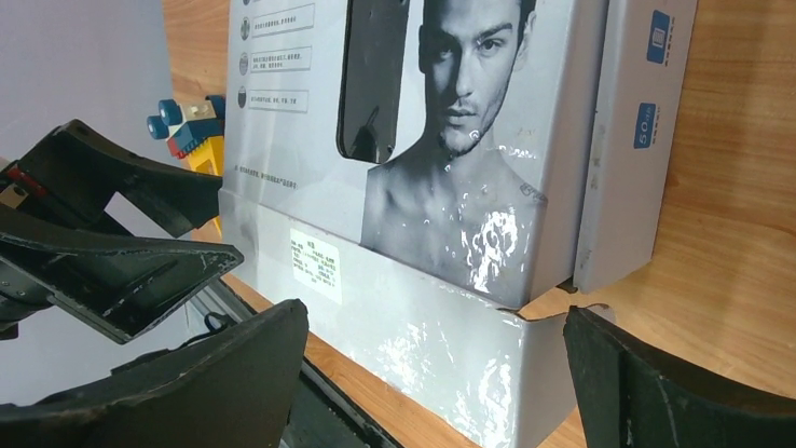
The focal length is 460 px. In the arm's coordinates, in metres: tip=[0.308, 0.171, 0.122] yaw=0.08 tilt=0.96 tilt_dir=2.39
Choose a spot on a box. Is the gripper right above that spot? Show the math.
Box: pixel (427, 126)
Spot straight below the gripper: (467, 300)
Gap right in the image ≈ -0.028 m
Gap up in the image ≈ 0.059 m
Image right, in the arm's axes = (cos(yaw), sin(yaw)) = (cos(0.08), sin(0.08)) = (0.997, 0.080)
Image up, in the arm's axes = (-sin(yaw), cos(yaw)) = (-0.080, 0.997)
Move = gap right × image right + gap up × image up = -0.028 × (0.997, 0.080) + 0.059 × (-0.080, 0.997) = (-0.033, 0.057) m
New position = tip + move = (0.308, 0.171) + (-0.033, 0.057) = (0.275, 0.228) m
Distance to move = √((-0.033)² + 0.057²) = 0.066 m
Lined up (within 0.02 m)? 0.066 ≥ 0.02, so no
